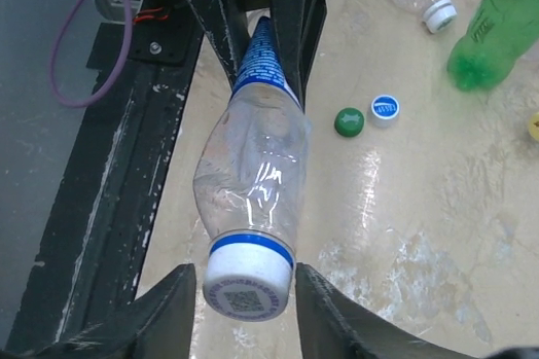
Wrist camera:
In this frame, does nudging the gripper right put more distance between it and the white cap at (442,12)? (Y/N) N
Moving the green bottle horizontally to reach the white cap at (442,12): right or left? left
